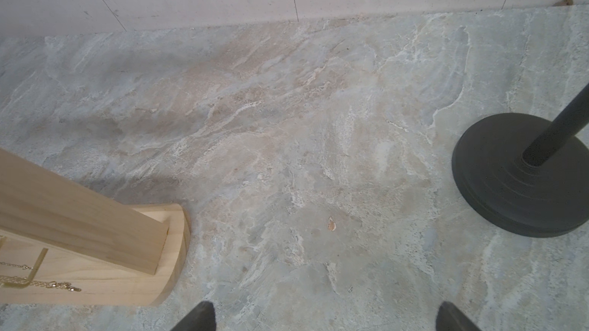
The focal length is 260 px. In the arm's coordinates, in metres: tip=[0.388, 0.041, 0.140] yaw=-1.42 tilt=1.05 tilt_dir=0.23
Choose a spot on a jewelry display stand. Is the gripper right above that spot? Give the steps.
Jewelry display stand: pixel (62, 245)
Spot straight below the gripper: (345, 330)
Error right in the picture ≈ -0.167 m
Error up in the picture ≈ 0.039 m
Picture right, in the arm's axes = (cos(yaw), sin(yaw)) = (cos(-1.42), sin(-1.42)) = (0.150, -0.989)
Picture up, in the arm's axes = (-sin(yaw), cos(yaw)) = (0.989, 0.150)
Move = error right × picture right + error up × picture up = -0.167 × (0.150, -0.989) + 0.039 × (0.989, 0.150) = (0.014, 0.171) m
New position = tip + move = (0.388, 0.041) + (0.014, 0.171) = (0.402, 0.212) m
Length of the move = √(0.014² + 0.171²) = 0.172 m
Lined up (within 0.02 m)? 0.172 ≥ 0.02, so no
